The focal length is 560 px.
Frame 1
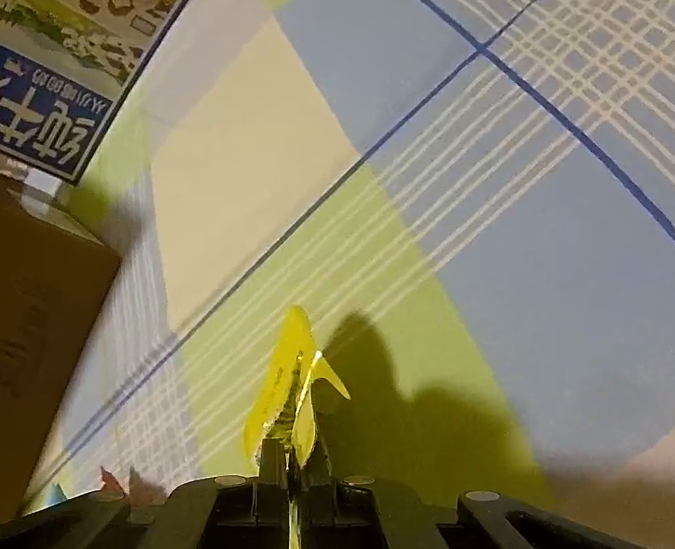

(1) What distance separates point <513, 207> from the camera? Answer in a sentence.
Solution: The distance from the camera to point <513, 207> is 197 mm.
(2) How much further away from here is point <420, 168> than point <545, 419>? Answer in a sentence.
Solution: Point <420, 168> sits deeper in the scene than point <545, 419>, by 71 mm.
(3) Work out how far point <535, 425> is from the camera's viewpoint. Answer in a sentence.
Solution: The depth at point <535, 425> is 163 mm.
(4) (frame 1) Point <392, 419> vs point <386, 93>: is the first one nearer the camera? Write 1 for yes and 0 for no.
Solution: 1
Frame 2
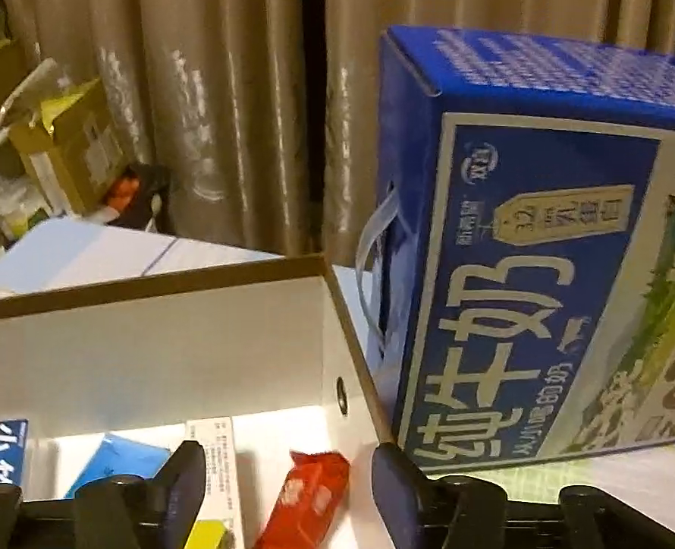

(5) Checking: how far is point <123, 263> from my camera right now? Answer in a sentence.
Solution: Seen from the camera, point <123, 263> lies at a depth of 464 mm.
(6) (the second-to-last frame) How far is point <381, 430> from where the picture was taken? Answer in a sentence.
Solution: The camera sees point <381, 430> at a depth of 201 mm.
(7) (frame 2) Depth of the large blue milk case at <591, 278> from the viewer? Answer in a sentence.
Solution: Measured from the camera, the large blue milk case at <591, 278> is 224 mm away.
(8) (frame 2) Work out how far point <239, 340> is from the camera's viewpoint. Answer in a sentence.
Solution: The distance from the camera to point <239, 340> comes out to 297 mm.
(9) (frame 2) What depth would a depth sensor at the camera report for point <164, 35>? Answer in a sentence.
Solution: In camera coordinates, point <164, 35> has a depth of 1350 mm.
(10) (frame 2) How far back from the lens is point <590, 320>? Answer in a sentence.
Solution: Point <590, 320> is at a depth of 240 mm.
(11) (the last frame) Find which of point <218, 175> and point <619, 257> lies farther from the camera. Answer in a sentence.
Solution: Looking at point <218, 175> and point <619, 257>, the one further back is point <218, 175>.
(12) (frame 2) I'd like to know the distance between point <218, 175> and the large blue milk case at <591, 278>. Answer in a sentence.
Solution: The Euclidean distance from point <218, 175> to the large blue milk case at <591, 278> measures 1447 mm.
